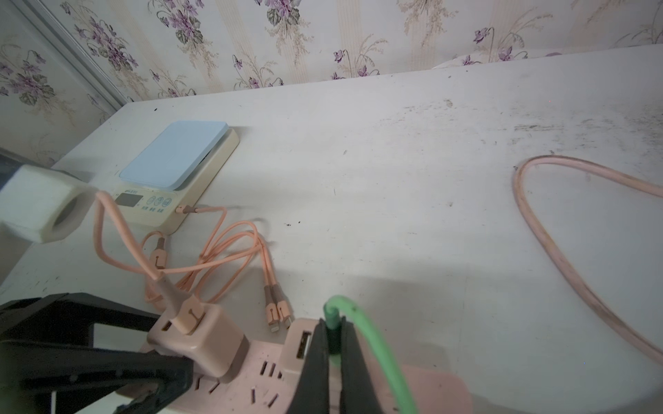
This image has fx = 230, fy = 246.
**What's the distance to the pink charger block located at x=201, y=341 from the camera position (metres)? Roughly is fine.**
0.12

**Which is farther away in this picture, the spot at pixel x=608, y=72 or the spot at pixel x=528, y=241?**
spot at pixel x=608, y=72

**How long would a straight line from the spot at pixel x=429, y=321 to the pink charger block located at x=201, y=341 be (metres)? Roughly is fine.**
0.15

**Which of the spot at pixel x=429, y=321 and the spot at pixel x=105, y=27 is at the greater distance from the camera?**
spot at pixel x=105, y=27

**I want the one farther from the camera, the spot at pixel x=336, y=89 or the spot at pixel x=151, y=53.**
spot at pixel x=151, y=53

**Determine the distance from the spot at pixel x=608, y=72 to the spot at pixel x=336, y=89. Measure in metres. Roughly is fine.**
0.36

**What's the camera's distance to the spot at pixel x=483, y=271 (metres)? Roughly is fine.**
0.18

